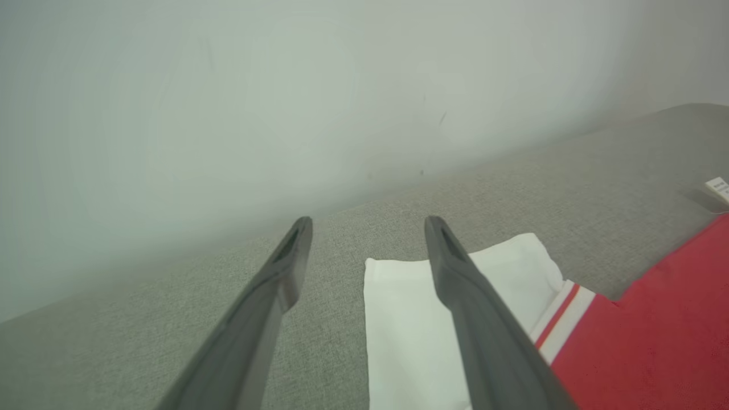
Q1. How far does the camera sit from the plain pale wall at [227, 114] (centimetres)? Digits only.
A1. 30.5

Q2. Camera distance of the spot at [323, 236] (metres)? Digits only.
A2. 0.265

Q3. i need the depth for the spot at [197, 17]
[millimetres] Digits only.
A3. 245

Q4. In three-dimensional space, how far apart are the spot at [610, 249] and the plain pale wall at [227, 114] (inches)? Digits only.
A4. 15.6

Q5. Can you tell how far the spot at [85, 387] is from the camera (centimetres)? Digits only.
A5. 17.3

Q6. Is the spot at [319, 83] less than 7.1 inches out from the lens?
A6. Nope.

